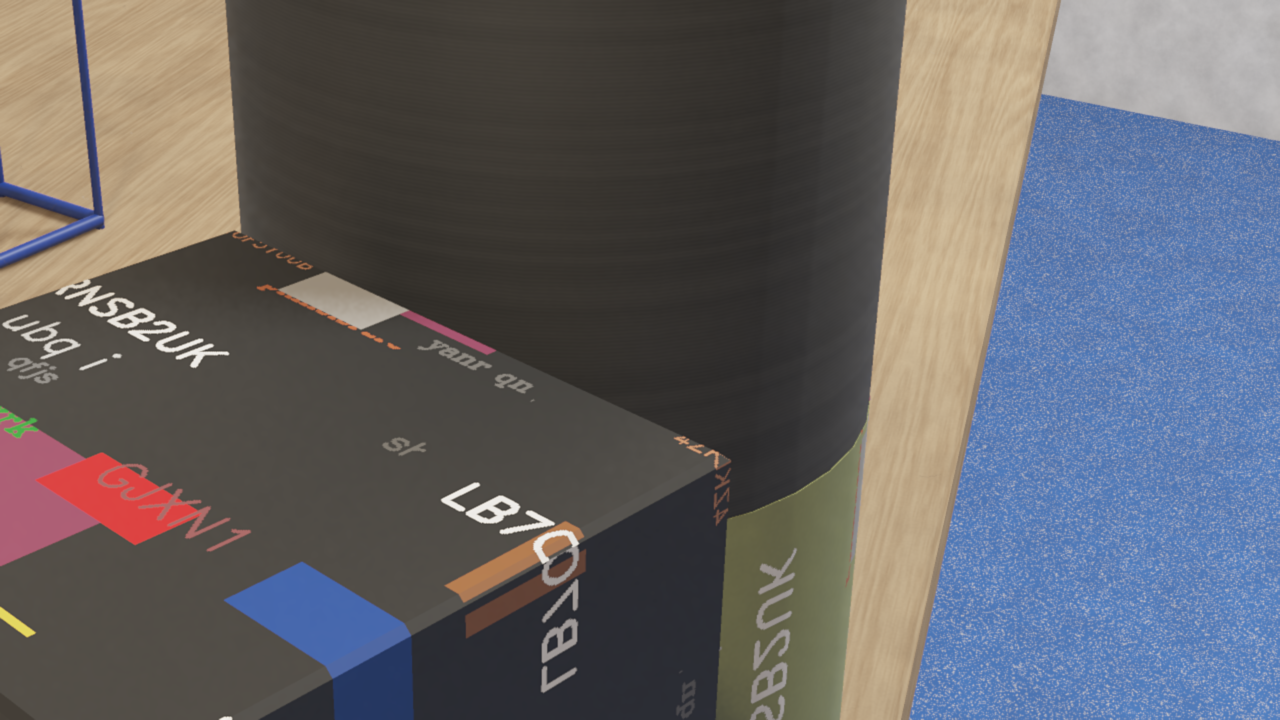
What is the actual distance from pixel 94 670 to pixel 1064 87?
3.363 metres

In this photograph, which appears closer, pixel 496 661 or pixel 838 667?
pixel 496 661

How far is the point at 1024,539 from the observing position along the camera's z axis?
2.088 metres

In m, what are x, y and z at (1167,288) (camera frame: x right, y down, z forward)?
(0.727, -0.099, 2.684)

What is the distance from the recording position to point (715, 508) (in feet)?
0.597

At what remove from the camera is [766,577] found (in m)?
0.255

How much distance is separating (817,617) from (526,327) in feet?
0.224

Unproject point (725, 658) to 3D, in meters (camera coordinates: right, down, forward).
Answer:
(0.011, 0.039, 0.257)

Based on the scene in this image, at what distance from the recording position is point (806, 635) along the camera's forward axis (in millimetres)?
268

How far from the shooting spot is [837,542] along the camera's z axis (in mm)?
268

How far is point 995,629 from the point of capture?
1.936 meters

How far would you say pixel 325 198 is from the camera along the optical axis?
231 millimetres

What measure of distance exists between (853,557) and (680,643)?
0.324ft

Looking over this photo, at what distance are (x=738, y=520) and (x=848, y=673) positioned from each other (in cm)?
24.2

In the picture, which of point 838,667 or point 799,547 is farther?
point 838,667

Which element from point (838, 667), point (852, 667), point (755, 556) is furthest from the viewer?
point (852, 667)

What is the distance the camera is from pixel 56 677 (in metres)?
0.147

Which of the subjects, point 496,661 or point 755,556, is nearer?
point 496,661

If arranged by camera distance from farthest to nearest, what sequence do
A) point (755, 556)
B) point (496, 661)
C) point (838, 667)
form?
point (838, 667)
point (755, 556)
point (496, 661)

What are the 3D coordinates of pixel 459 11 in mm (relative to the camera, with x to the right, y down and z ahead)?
(-20, -38, 212)

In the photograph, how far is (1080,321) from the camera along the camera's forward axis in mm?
2580

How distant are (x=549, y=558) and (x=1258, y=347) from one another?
8.189 ft
